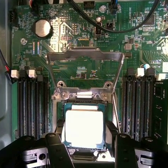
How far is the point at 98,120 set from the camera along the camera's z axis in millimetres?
151

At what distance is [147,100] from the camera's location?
0.527 feet

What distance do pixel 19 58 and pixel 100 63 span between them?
0.101 m

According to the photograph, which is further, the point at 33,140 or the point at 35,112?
the point at 35,112

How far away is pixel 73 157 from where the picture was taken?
0.527ft

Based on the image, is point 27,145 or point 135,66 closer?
point 27,145

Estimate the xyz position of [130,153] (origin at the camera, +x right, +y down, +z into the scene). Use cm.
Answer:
(2.7, 4.0, 8.0)

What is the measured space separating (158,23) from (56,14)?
0.119 m

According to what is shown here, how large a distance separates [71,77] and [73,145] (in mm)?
78

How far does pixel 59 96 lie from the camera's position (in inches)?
6.28

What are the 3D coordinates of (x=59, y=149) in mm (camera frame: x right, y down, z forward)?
(-15, 39, 81)

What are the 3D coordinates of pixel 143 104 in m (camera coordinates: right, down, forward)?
(0.067, 0.023, 0.161)

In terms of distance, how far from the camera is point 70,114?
0.153 meters

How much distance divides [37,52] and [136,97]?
0.421 feet

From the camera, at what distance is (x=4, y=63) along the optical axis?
0.150 meters

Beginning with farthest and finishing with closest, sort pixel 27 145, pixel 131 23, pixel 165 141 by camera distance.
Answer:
pixel 131 23 > pixel 165 141 > pixel 27 145

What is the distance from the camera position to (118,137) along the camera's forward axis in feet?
0.337

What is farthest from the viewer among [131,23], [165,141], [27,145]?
[131,23]

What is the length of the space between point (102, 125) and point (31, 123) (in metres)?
0.086

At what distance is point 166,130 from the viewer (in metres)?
0.134

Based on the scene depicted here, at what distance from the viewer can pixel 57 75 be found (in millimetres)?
165

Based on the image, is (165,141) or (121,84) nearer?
(165,141)

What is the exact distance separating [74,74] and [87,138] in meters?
0.075
